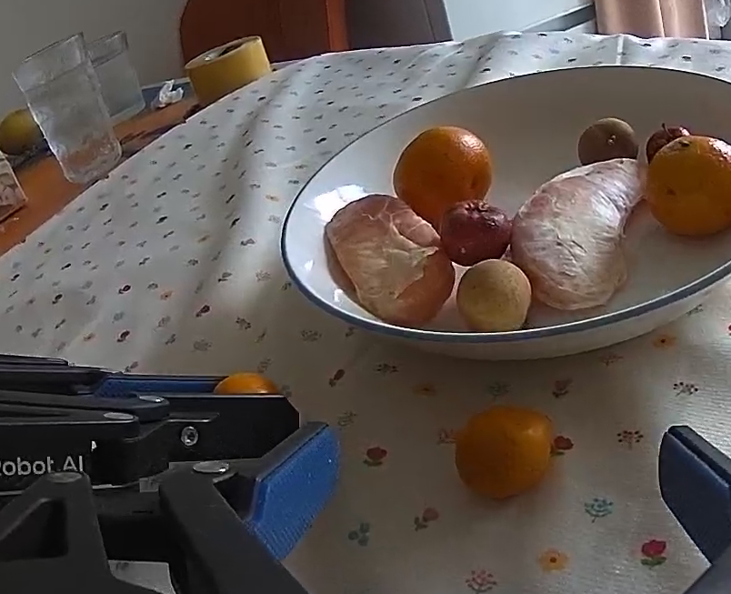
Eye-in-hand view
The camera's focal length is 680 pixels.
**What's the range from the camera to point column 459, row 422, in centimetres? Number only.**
21.0

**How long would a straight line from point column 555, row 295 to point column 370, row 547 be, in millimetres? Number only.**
104

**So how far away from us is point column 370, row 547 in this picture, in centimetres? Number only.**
18.3

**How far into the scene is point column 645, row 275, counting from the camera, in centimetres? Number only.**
22.6

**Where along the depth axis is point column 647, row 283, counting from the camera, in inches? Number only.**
8.7

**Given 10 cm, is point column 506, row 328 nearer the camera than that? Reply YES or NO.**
NO

